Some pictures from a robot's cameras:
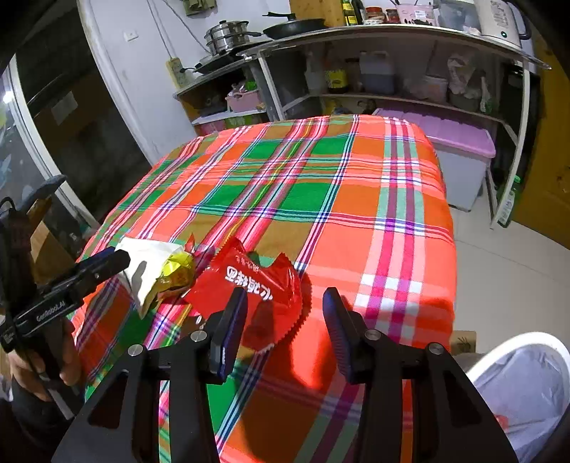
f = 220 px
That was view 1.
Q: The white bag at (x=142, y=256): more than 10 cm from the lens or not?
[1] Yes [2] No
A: [1]
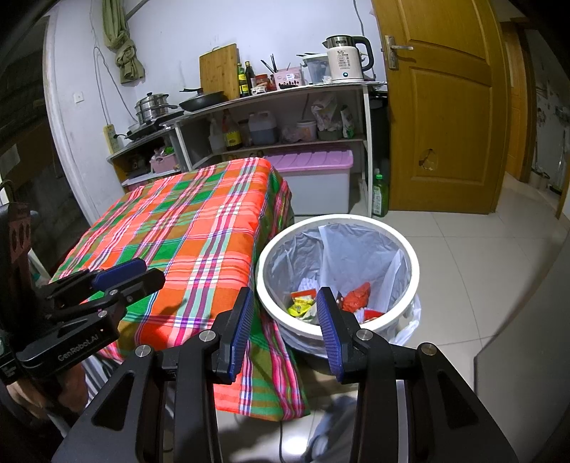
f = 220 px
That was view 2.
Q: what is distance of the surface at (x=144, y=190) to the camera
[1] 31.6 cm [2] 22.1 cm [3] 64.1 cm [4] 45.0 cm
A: [3]
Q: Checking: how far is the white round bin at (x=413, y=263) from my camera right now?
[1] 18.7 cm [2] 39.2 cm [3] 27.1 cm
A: [3]
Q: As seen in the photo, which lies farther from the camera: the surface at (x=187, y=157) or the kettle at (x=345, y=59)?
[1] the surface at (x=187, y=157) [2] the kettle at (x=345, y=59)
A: [1]
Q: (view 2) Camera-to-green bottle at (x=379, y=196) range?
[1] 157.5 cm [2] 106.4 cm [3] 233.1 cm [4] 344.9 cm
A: [2]
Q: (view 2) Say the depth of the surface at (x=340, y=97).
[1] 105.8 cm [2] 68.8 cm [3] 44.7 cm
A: [1]
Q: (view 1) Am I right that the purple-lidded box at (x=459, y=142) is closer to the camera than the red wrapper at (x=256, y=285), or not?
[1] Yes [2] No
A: [2]
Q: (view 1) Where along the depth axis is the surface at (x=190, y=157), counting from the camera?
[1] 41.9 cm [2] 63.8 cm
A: [1]
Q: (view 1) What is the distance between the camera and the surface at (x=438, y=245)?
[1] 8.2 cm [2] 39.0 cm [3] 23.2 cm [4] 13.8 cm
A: [4]
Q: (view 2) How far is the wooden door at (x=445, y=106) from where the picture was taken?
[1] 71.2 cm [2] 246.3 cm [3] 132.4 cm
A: [1]
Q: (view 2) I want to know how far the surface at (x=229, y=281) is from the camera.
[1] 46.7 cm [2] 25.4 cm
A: [2]
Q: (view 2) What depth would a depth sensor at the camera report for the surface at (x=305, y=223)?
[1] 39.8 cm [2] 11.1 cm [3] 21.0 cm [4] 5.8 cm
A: [1]
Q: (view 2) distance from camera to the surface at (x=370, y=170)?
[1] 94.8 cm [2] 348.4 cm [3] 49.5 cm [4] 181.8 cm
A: [1]
